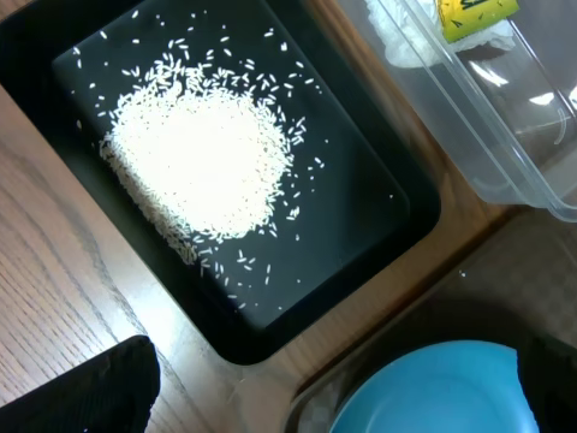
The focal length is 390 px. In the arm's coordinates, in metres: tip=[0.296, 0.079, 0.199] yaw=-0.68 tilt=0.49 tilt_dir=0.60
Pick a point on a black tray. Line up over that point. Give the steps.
Black tray: at (372, 209)
Spot straight below the gripper: (294, 264)
Error right in the picture ≈ 0.060 m
Error up in the picture ≈ 0.042 m
Picture right, in the arm's axes = (cos(yaw), sin(yaw)) = (cos(-0.68), sin(-0.68)) = (0.778, -0.629)
Picture up, in the arm's axes = (-sin(yaw), cos(yaw)) = (0.629, 0.778)
Move = error right × picture right + error up × picture up = 0.060 × (0.778, -0.629) + 0.042 × (0.629, 0.778) = (0.073, -0.005) m
Target = tip + move = (0.296, 0.079) + (0.073, -0.005) = (0.369, 0.074) m
Distance to move = √(0.073² + (-0.005)²) = 0.073 m
Lined up before the move (within 0.02 m)? 0.073 ≥ 0.02, so no
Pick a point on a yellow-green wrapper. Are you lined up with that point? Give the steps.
Yellow-green wrapper: at (462, 17)
Spot straight below the gripper: (294, 264)
Error right in the picture ≈ 0.113 m
Error up in the picture ≈ 0.178 m
Picture right, in the arm's axes = (cos(yaw), sin(yaw)) = (cos(-0.68), sin(-0.68)) = (0.778, -0.629)
Picture up, in the arm's axes = (-sin(yaw), cos(yaw)) = (0.629, 0.778)
Move = error right × picture right + error up × picture up = 0.113 × (0.778, -0.629) + 0.178 × (0.629, 0.778) = (0.200, 0.067) m
Target = tip + move = (0.296, 0.079) + (0.200, 0.067) = (0.496, 0.146) m
Distance to move = √(0.200² + 0.067²) = 0.211 m
Lined up (within 0.02 m)? 0.211 ≥ 0.02, so no
